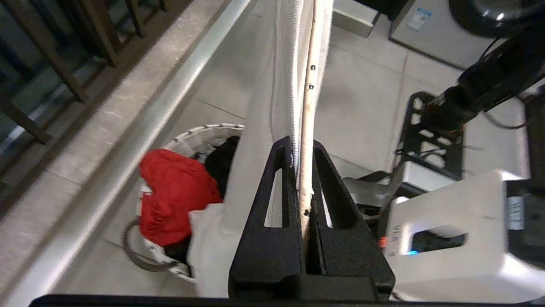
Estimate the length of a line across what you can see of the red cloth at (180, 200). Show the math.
True span ~ 19.1 cm
Opposite edges: (180, 155), (180, 240)
Span in the image = 240 - 155 = 85 px
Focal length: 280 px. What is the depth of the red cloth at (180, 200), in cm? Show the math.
Distance from the camera = focal length * true span / span in the image = 280 * 19.1 / 85 = 62.9 cm
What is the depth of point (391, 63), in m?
1.485
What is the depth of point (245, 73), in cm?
127.8
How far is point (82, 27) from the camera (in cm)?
67.3
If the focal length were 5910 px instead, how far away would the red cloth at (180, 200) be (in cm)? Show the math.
Distance from the camera = focal length * true span / span in the image = 5910 * 19.1 / 85 = 1328.0 cm
